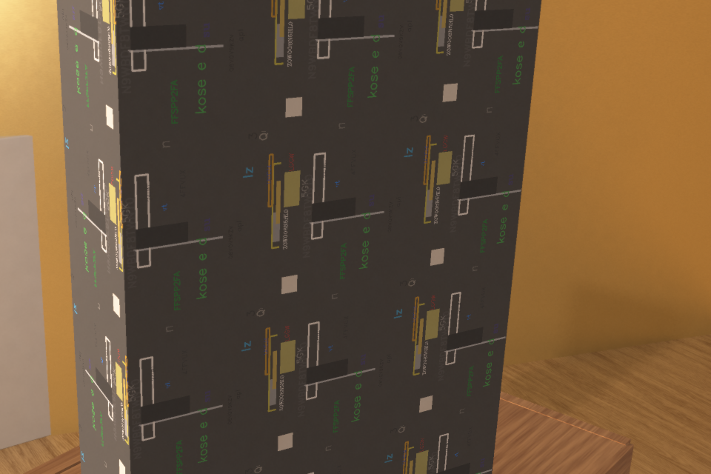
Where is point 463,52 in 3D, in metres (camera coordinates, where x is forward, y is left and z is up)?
(0.398, -0.040, 0.069)

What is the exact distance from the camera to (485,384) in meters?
0.462

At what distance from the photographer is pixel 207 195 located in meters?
0.362

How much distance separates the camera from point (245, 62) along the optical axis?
0.353m

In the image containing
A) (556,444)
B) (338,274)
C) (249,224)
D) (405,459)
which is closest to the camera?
(249,224)

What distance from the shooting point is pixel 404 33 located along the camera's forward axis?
382 millimetres

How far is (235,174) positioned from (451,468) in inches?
7.14

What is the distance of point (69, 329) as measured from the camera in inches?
130.04

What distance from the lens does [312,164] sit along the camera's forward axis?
37.9cm

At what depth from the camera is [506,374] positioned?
3944mm

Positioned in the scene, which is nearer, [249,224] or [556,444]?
[249,224]

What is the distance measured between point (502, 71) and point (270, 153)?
10.2cm

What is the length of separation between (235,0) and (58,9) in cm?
7.3

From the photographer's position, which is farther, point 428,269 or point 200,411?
point 428,269

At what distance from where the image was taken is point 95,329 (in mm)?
394

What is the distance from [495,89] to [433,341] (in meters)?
0.105

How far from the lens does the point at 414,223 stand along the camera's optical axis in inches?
16.25

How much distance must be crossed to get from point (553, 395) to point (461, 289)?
11.406 feet

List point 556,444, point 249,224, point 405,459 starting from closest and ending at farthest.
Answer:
point 249,224 < point 405,459 < point 556,444

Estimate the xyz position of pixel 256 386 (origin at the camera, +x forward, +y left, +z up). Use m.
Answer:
(0.398, 0.037, -0.056)

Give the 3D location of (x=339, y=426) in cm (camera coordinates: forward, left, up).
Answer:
(42.6, 0.6, -7.6)

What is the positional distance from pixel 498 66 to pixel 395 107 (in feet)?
0.157
